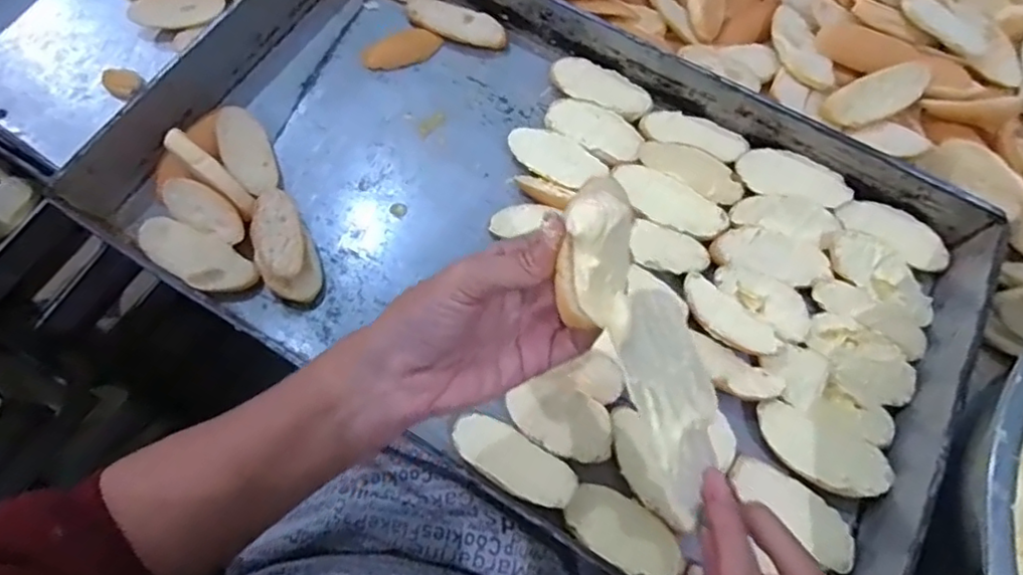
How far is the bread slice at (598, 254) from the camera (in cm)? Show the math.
Edges: (607, 176), (582, 331)
Physical size: about 7.1 cm
Size in the image = sqrt((607 - 582)^2 + (331 - 176)^2) = 157 px
Focal length: about 620 px
Depth = focal length * physical size / size in the image = 620 * 7.1 / 157 = 28.0 cm
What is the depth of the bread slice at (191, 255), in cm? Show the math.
Edges: (143, 221), (248, 290)
Physical size: about 9.7 cm
Size in the image = sqrt((248 - 143)^2 + (290 - 221)^2) = 126 px
Depth = focal length * physical size / size in the image = 620 * 9.7 / 126 = 47.7 cm
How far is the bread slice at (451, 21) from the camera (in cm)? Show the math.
Edges: (407, 9), (507, 39)
Physical size: about 9.9 cm
Size in the image = sqrt((507 - 407)^2 + (39 - 9)^2) = 104 px
Depth = focal length * physical size / size in the image = 620 * 9.9 / 104 = 59.0 cm
